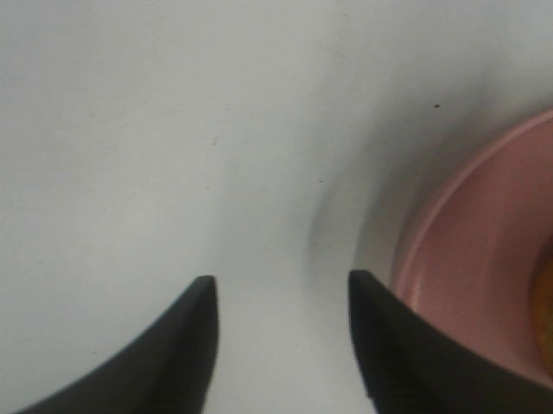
How far ahead of the fingertips is the pink plate seen at (467,259), measured along the gripper's pointing direction, in centimetres? Format: JSON -> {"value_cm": 7.8}
which way to nudge the arm for the burger seen at (548,302), left or right
Format: JSON -> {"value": "right"}
tcp to the burger seen at (548,302) along the approach axis, how far
(in centimetres) Format: JSON -> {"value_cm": 7.0}
How far do I need to slide sideways to line up with the pink plate seen at (467,259), in centimetres? Format: JSON Positive means left. -> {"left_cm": -9.2}
